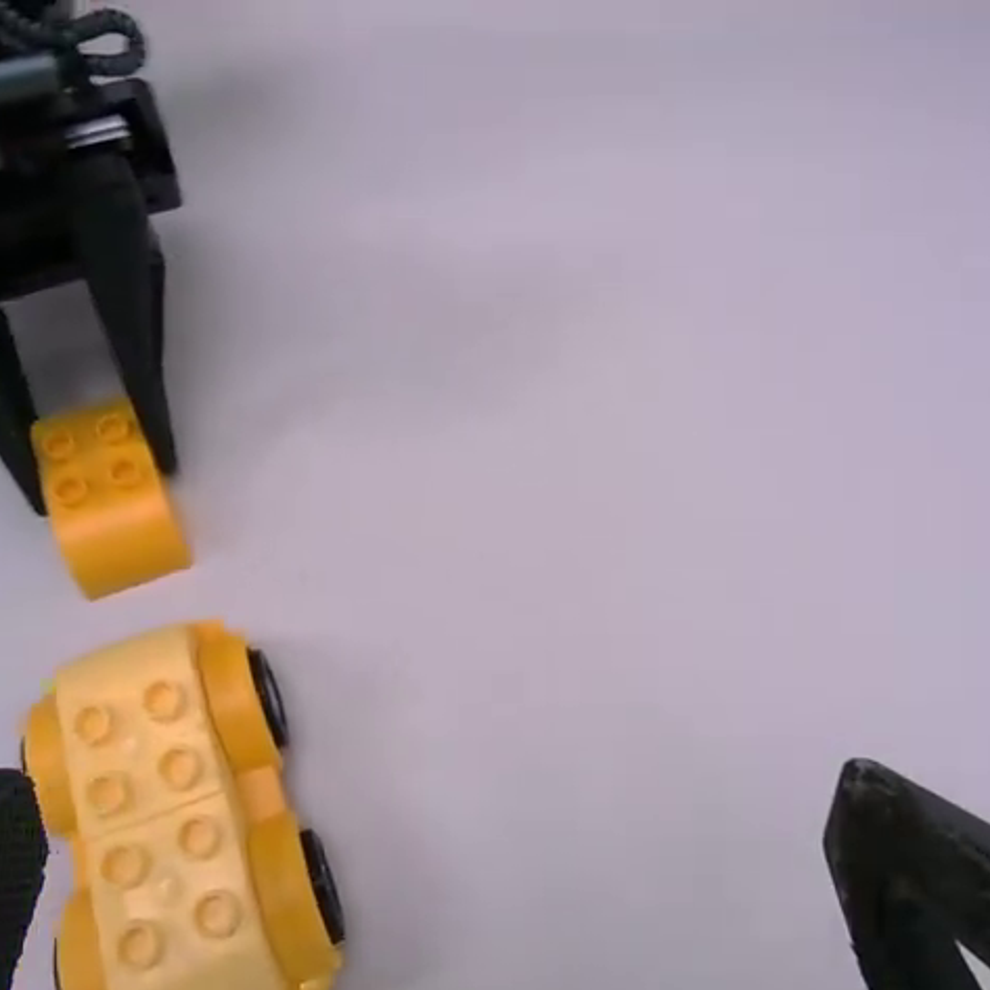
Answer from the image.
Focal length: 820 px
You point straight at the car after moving 55 millimetres left and 64 millimetres down.
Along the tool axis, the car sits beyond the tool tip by 57 millimetres.
